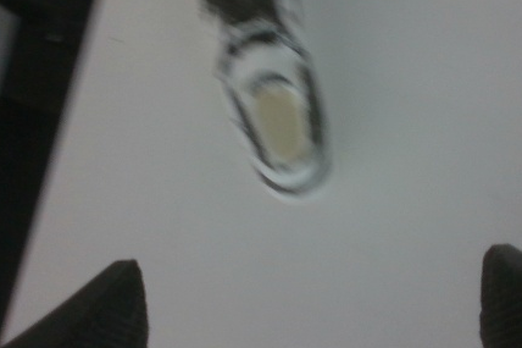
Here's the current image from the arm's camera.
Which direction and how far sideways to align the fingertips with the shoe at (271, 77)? Left 19 mm
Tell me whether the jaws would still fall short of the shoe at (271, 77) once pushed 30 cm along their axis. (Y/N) N
